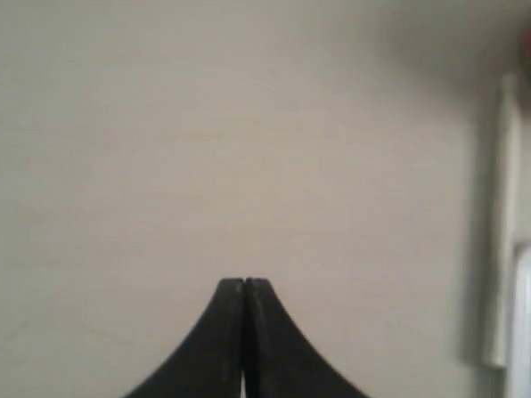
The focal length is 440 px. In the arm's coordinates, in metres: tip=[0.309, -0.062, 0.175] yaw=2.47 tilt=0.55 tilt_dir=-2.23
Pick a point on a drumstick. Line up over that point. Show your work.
Drumstick: pixel (500, 223)
Spot straight below the gripper: (248, 289)
Offset right in the picture ≈ 0.183 m
Offset up in the picture ≈ 0.048 m
Picture right, in the arm's axes = (cos(yaw), sin(yaw)) = (cos(2.47), sin(2.47)) = (-0.783, 0.622)
Picture up, in the arm's axes = (-sin(yaw), cos(yaw)) = (-0.622, -0.783)
Move = offset right × picture right + offset up × picture up = 0.183 × (-0.783, 0.622) + 0.048 × (-0.622, -0.783) = (-0.173, 0.076) m
Target = tip + move = (0.309, -0.062) + (-0.173, 0.076) = (0.136, 0.014) m
Length of the move = √((-0.173)² + 0.076²) = 0.189 m
Already lined up (within 0.02 m)? 0.189 ≥ 0.02, so no
